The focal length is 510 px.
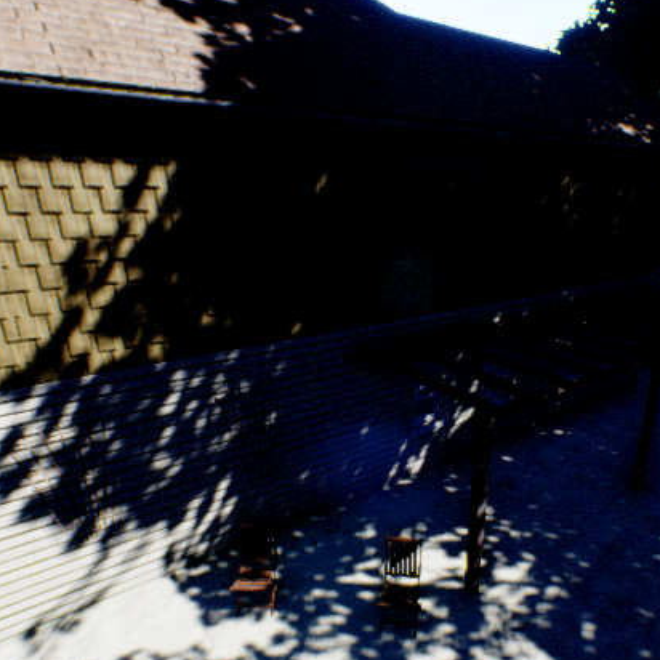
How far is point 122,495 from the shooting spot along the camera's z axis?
7.71 meters

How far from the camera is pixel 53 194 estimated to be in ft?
21.5

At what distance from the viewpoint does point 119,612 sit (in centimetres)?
764

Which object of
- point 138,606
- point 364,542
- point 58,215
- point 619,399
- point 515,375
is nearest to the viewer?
point 58,215

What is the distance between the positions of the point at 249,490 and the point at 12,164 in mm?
5585

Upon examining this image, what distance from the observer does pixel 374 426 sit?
32.3 ft

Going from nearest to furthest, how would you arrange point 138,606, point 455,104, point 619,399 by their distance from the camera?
point 138,606 < point 455,104 < point 619,399

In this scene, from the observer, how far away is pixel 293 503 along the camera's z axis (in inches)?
365

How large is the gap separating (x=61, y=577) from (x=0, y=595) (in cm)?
68

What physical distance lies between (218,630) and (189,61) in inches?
302

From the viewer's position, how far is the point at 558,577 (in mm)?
7561

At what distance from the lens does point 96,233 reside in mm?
6860

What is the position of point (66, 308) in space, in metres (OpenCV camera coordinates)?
(-3.20, -0.23, 6.87)

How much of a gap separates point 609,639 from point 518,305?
686 cm

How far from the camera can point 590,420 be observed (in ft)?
42.1

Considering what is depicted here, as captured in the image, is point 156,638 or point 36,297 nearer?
point 36,297

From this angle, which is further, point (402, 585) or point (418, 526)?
point (418, 526)

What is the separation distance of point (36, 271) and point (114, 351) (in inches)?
51.4

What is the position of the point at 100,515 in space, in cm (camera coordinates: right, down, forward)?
(-319, 266, 758)

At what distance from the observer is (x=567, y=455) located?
1115 cm

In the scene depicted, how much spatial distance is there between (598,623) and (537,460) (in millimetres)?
4626

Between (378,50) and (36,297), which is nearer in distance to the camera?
(36,297)

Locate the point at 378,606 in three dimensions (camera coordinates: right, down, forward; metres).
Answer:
(0.75, 4.12, 7.32)
